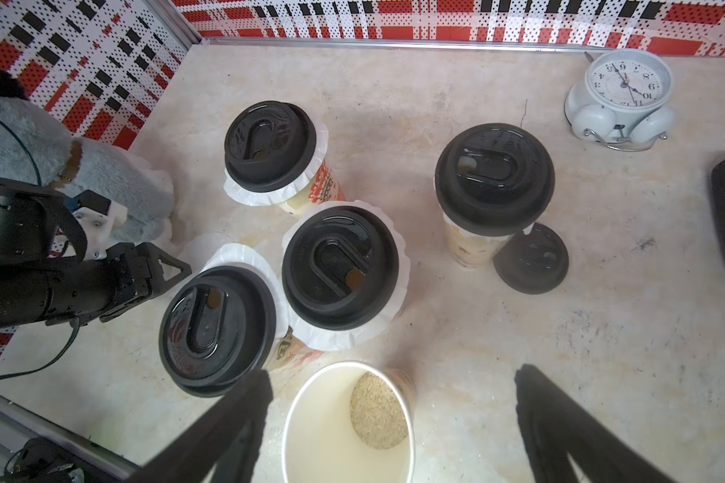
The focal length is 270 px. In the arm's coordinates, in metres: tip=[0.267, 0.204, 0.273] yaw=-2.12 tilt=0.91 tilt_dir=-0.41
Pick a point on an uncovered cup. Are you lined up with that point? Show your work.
Uncovered cup: at (326, 455)
Going straight down, the gripper lands at: (427, 378)
Error right in the image ~ -0.076 m
Error up in the image ~ -0.051 m
Image right, in the arm's axes = (cos(yaw), sin(yaw)) = (cos(-2.12), sin(-2.12)) = (-0.522, -0.853)
Image up, in the arm's axes = (-sin(yaw), cos(yaw)) = (0.853, -0.522)
Move = error right * image right + error up * image up = -0.076 * (-0.522, -0.853) + (-0.051) * (0.853, -0.522) = (-0.004, 0.091) m
New position = tip + move = (0.267, 0.204) + (-0.004, 0.091) = (0.263, 0.295) m
Length of the move = sqrt((-0.004)**2 + 0.091**2) = 0.091 m
Lined up (within 0.02 m)? 0.091 >= 0.02, so no
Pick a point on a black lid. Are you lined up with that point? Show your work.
Black lid: at (495, 178)
Going straight down, the gripper lands at: (427, 378)
Error right in the image ~ 0.066 m
Error up in the image ~ 0.131 m
Image right, in the arm's axes = (cos(yaw), sin(yaw)) = (cos(-2.12), sin(-2.12)) = (-0.522, -0.853)
Image up, in the arm's axes = (-sin(yaw), cos(yaw)) = (0.853, -0.522)
Move = error right * image right + error up * image up = 0.066 * (-0.522, -0.853) + 0.131 * (0.853, -0.522) = (0.077, -0.125) m
New position = tip + move = (0.267, 0.204) + (0.077, -0.125) = (0.344, 0.079) m
Length of the move = sqrt(0.077**2 + (-0.125)**2) = 0.147 m
Lined up (within 0.02 m)? 0.147 >= 0.02, so no
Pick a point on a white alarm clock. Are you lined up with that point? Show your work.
White alarm clock: at (616, 111)
Going straight down, the gripper lands at: (427, 378)
Error right in the image ~ 0.265 m
Error up in the image ~ 0.301 m
Image right, in the arm's axes = (cos(yaw), sin(yaw)) = (cos(-2.12), sin(-2.12)) = (-0.522, -0.853)
Image up, in the arm's axes = (-sin(yaw), cos(yaw)) = (0.853, -0.522)
Move = error right * image right + error up * image up = 0.265 * (-0.522, -0.853) + 0.301 * (0.853, -0.522) = (0.118, -0.383) m
New position = tip + move = (0.267, 0.204) + (0.118, -0.383) = (0.385, -0.179) m
Length of the move = sqrt(0.118**2 + (-0.383)**2) = 0.401 m
Lined up (within 0.02 m)? 0.401 >= 0.02, so no
